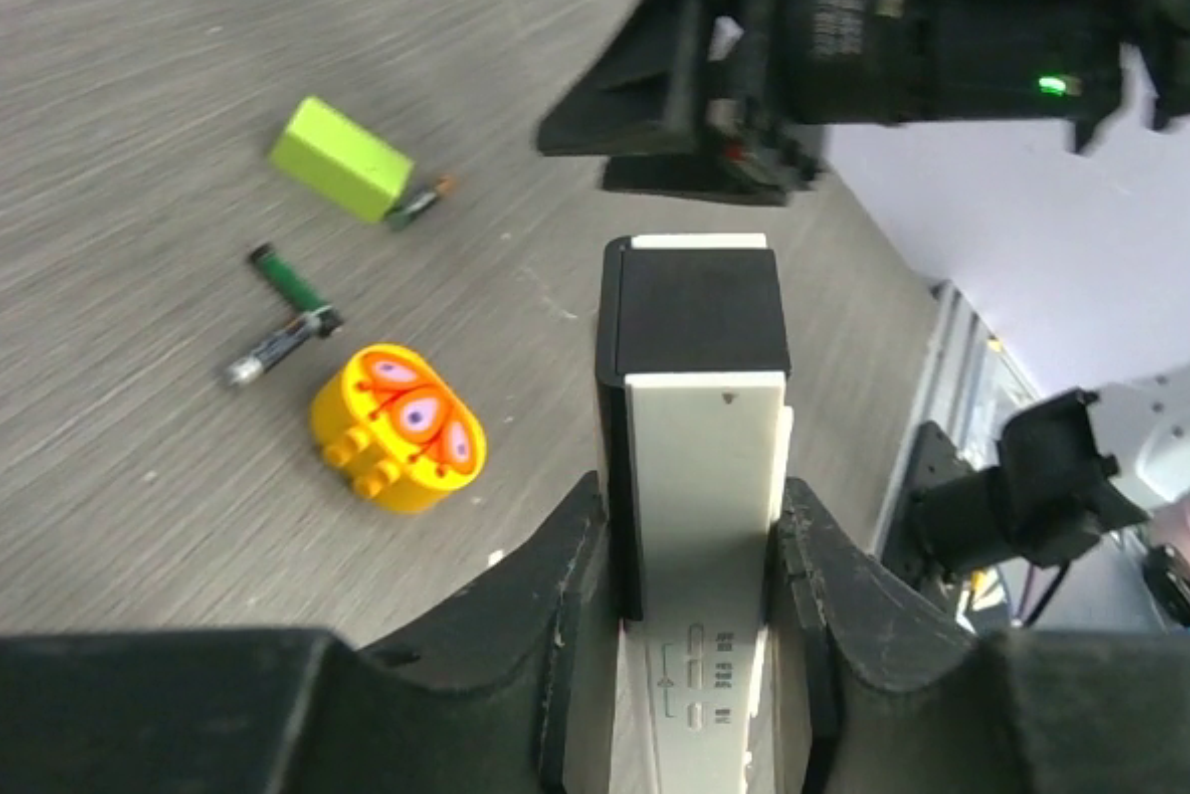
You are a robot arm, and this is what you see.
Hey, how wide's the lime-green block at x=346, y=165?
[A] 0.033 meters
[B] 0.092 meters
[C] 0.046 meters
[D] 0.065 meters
A
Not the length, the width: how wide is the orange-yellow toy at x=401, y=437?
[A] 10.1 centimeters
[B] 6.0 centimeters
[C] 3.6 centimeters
B
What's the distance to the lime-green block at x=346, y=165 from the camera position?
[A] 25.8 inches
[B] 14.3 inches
B
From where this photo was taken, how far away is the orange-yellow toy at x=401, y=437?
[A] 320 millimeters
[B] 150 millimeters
A
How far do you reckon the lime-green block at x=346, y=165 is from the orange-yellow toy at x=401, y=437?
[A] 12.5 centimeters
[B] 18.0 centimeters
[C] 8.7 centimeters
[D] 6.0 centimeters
A
